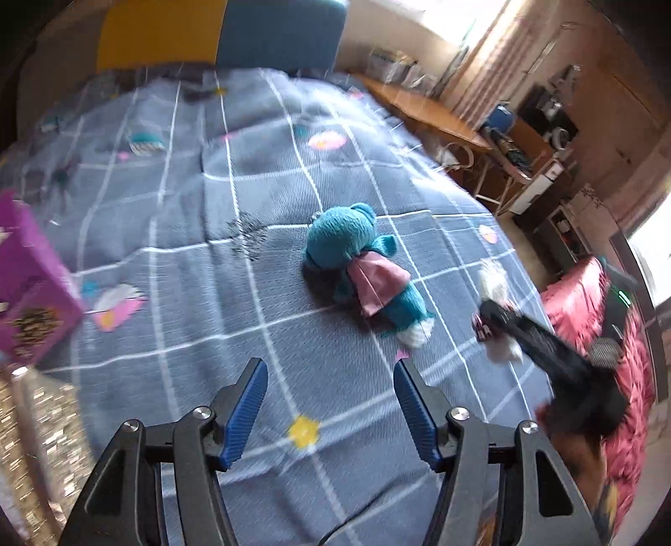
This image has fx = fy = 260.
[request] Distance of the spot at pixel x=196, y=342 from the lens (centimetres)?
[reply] 20.5 centimeters.
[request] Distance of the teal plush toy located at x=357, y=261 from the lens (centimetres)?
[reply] 25.5 centimeters.
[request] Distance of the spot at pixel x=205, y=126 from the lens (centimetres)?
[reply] 35.5 centimeters.
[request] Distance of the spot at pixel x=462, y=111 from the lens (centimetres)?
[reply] 95.8 centimeters.
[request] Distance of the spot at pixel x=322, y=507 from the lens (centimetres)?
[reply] 16.5 centimeters.
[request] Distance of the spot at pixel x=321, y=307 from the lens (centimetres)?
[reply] 26.3 centimeters.
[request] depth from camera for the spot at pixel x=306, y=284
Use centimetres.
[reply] 27.1 centimeters.
